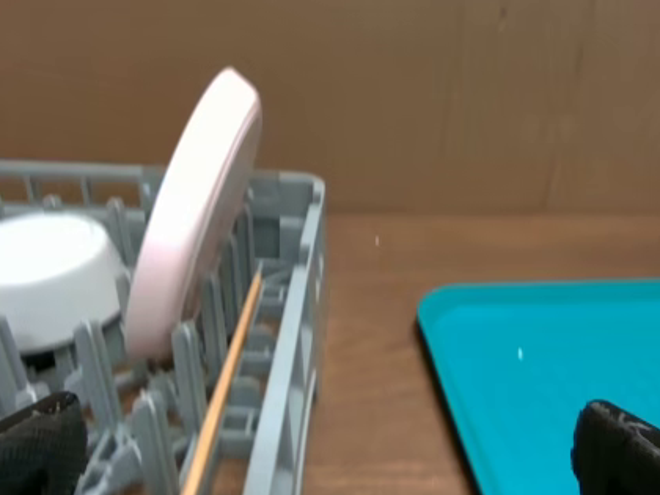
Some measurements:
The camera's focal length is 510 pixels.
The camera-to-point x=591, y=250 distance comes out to 22.0 inches.
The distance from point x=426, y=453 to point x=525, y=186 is 16.4 inches.
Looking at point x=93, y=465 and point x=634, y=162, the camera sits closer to point x=93, y=465.
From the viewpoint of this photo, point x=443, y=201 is 25.0 inches away.
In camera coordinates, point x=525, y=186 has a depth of 24.8 inches.
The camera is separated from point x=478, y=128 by 23.3 inches.
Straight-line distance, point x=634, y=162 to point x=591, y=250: 6.0 inches.
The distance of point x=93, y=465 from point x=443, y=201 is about 18.9 inches.
